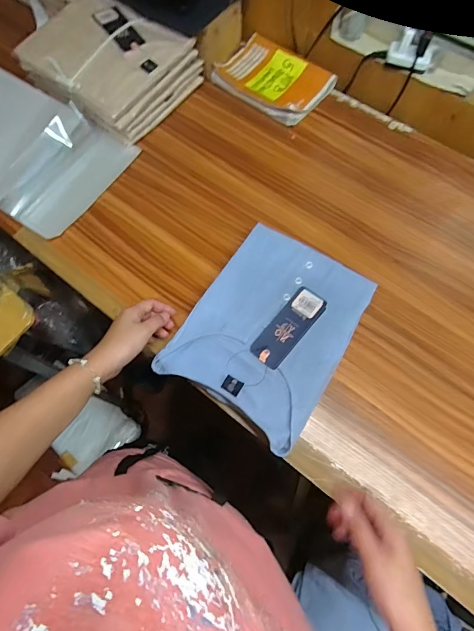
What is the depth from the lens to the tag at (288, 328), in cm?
53.6
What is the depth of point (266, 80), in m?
0.736
